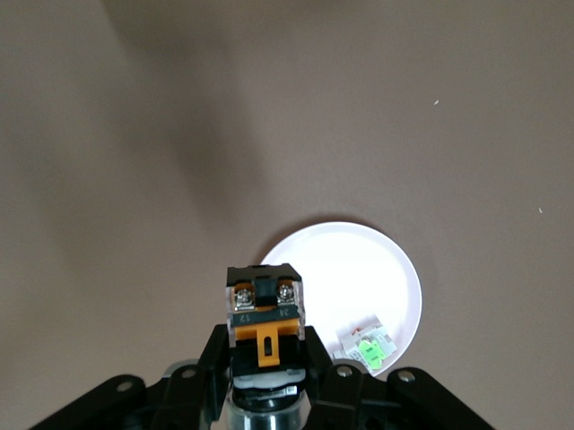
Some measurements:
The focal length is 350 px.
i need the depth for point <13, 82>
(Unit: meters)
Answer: 0.332
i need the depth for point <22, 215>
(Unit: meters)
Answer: 0.353
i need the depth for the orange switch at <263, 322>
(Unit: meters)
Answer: 0.127
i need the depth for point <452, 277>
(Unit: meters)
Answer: 0.383
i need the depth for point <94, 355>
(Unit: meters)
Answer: 0.381
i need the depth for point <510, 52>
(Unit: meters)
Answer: 0.346
